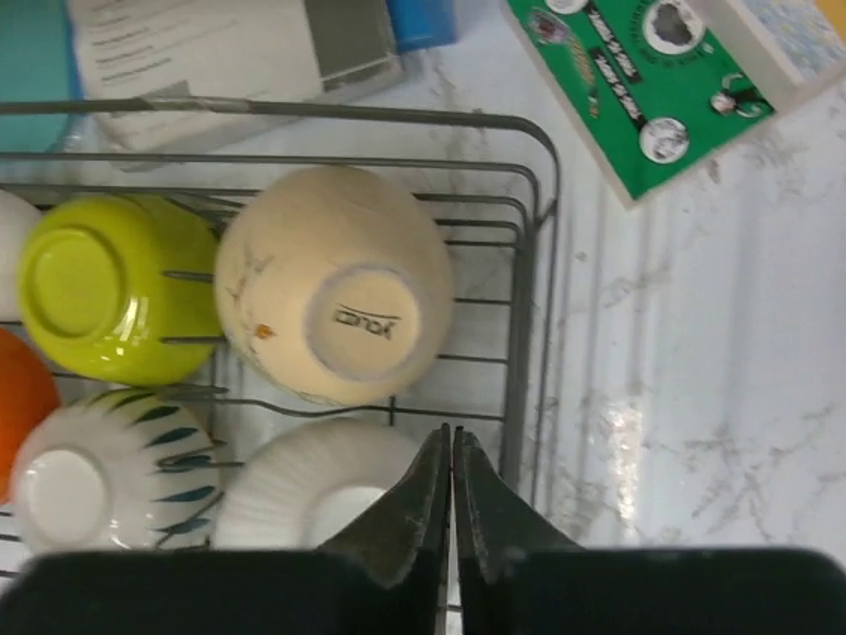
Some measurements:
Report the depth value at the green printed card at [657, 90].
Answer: Approximately 29.0 cm.
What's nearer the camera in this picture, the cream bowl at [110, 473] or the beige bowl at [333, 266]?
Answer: The beige bowl.
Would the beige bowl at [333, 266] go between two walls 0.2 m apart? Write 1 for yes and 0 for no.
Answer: 1
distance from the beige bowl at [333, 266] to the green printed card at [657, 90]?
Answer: Approximately 19.0 cm.
